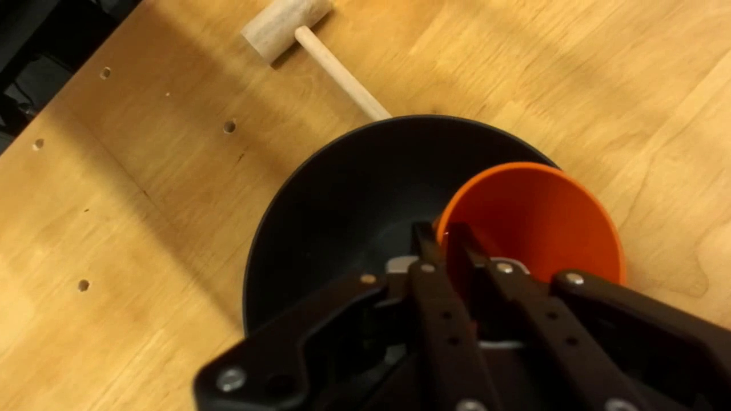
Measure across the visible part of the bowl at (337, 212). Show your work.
Actual size: about 14.1 cm
Opposite edges: (244, 274), (490, 126)
Size in pixels = sqrt((490 - 244)^2 + (274 - 126)^2) = 287 px
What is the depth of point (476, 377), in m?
0.075
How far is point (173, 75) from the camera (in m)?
0.333
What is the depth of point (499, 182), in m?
0.175
